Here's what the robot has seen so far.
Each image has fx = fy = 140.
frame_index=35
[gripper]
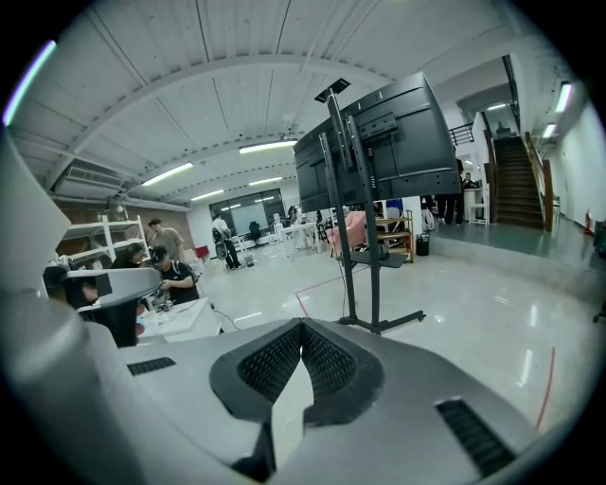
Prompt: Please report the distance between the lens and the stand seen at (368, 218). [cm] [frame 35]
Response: 74

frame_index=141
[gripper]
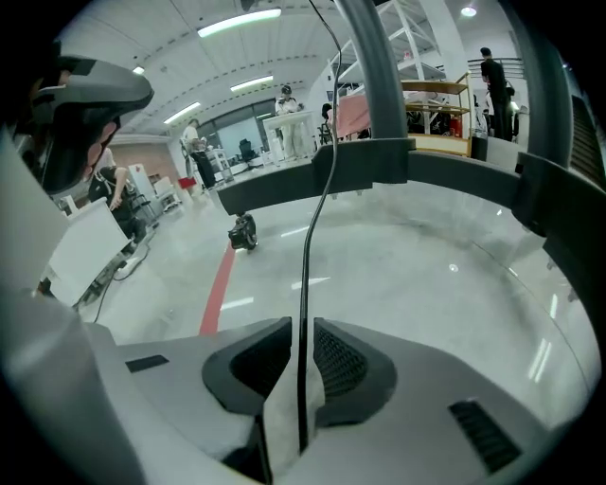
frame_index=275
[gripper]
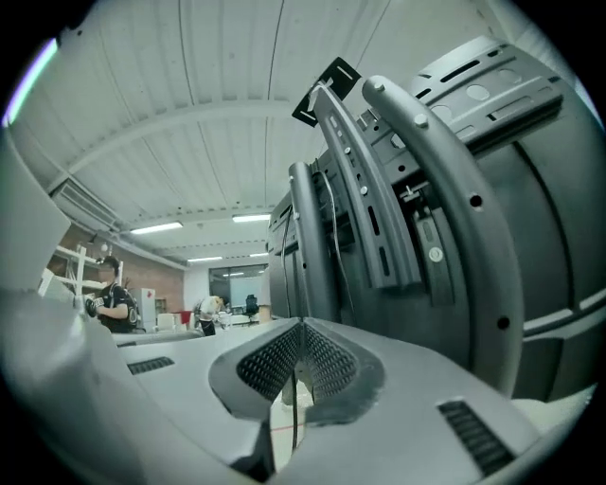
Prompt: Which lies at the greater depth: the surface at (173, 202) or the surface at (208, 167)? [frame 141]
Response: surface at (173, 202)

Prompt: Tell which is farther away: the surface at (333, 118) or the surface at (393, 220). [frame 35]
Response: surface at (393, 220)

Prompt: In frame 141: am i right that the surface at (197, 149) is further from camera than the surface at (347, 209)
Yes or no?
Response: Yes.

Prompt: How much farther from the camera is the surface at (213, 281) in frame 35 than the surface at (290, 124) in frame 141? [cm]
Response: 101

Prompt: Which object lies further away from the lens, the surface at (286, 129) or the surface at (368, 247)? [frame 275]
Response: surface at (286, 129)

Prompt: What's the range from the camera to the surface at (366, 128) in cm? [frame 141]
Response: 118

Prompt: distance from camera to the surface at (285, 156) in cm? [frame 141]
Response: 282

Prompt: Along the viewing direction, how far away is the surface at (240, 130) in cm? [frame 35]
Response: 224

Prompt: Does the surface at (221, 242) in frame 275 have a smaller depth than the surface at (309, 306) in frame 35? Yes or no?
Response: No.

